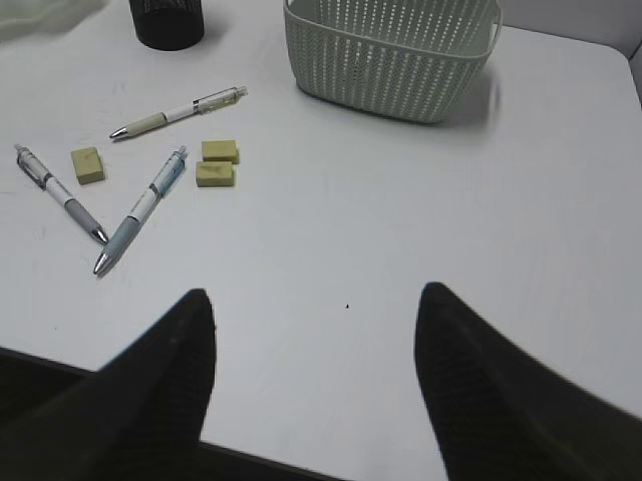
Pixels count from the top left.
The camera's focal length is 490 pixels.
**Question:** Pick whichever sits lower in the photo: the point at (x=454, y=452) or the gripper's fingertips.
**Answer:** The point at (x=454, y=452)

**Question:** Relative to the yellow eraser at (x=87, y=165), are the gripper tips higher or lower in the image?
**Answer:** Lower

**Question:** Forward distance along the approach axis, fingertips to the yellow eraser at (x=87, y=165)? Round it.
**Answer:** Approx. 31 cm

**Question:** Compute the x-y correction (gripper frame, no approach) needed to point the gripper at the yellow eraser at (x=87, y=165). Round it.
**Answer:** Left 19 cm / down 6 cm

